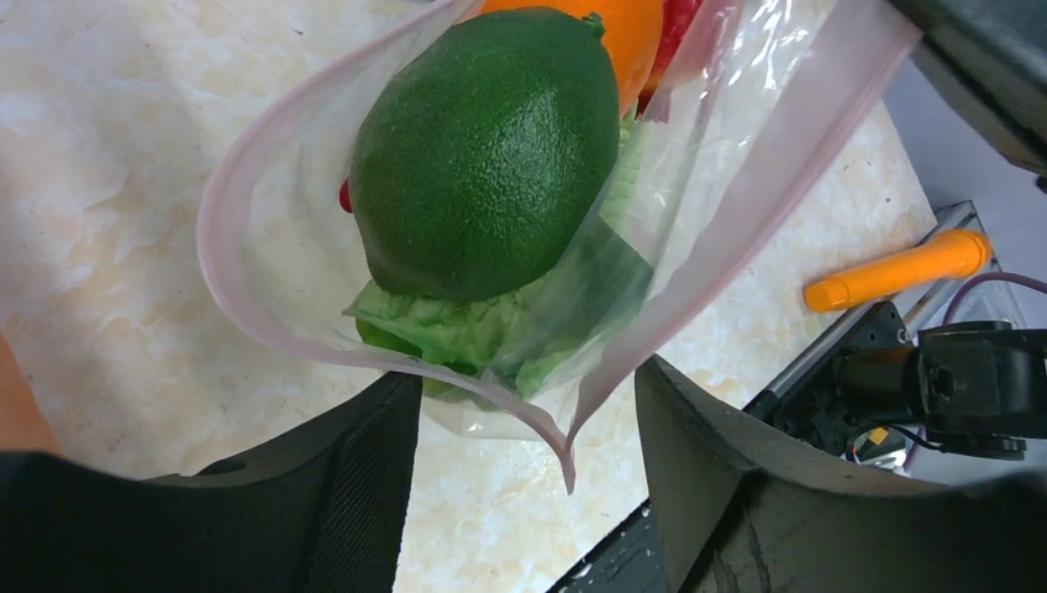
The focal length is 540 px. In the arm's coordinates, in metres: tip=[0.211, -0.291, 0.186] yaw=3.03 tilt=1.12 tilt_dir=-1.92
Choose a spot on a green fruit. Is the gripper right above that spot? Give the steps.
Green fruit: at (485, 155)
Where the gripper would land: (532, 365)
Error right in the picture ≈ -0.030 m
Error up in the picture ≈ 0.040 m
Picture right, in the arm's axes = (cos(yaw), sin(yaw)) = (cos(3.03), sin(3.03)) = (-0.994, 0.111)
Picture up, in the arm's axes = (-sin(yaw), cos(yaw)) = (-0.111, -0.994)
Move = error right × picture right + error up × picture up = -0.030 × (-0.994, 0.111) + 0.040 × (-0.111, -0.994) = (0.025, -0.043) m
New position = tip + move = (0.211, -0.291) + (0.025, -0.043) = (0.236, -0.334) m
Length of the move = √(0.025² + (-0.043)²) = 0.050 m
Lined up (within 0.02 m)? 0.050 ≥ 0.02, so no
